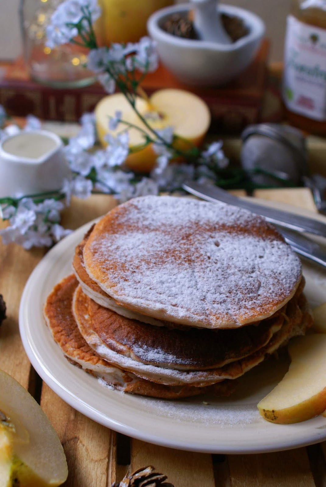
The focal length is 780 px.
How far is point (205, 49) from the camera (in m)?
0.64
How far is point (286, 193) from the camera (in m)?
0.57
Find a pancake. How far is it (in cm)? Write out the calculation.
Location: (172, 375)
Edge pixels: (88, 344), (302, 332)
Span in pixels = √((302 - 88)² + (344 - 332)²) = 214 px
Actual span ≈ 11.0 cm
Depth = focal length × actual span / span in pixels = 780 × 11.0 / 214 = 40.1 cm
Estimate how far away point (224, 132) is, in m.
0.70
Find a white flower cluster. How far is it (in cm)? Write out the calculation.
Location: (122, 61)
Edge pixels: (89, 69), (156, 51)
Span in pixels = √((156 - 89)² + (69 - 51)²) = 69 px
Actual span ≈ 4.7 cm
Depth = focal length × actual span / span in pixels = 780 × 4.7 / 69 = 53.1 cm
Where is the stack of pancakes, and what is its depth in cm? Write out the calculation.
Location: (177, 297)
Edge pixels: (46, 314), (303, 281)
Span in pixels = √((303 - 46)² + (314 - 281)²) = 259 px
Actual span ≈ 13.5 cm
Depth = focal length × actual span / span in pixels = 780 × 13.5 / 259 = 40.7 cm
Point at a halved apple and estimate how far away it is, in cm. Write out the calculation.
Location: (158, 119)
Edge pixels: (96, 127), (209, 117)
Span in pixels = √((209 - 96)² + (127 - 117)²) = 113 px
Actual span ≈ 9.2 cm
Depth = focal length × actual span / span in pixels = 780 × 9.2 / 113 = 63.5 cm
